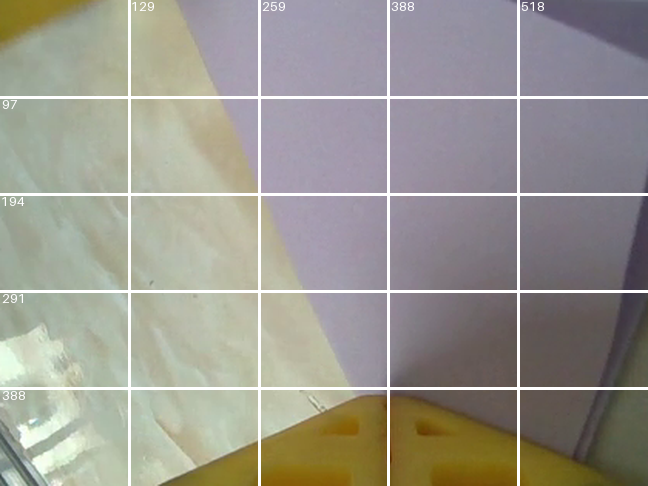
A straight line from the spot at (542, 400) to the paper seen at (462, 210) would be 0.026 m long.
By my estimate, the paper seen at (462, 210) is 0.076 m from the camera.
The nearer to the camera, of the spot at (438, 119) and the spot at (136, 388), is the spot at (438, 119).
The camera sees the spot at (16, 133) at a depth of 0.169 m.
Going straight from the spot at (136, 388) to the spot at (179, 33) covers 0.092 m.
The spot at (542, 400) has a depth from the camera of 0.075 m.
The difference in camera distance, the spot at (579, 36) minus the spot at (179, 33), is -0.047 m.
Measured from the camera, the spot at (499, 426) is 0.081 m away.
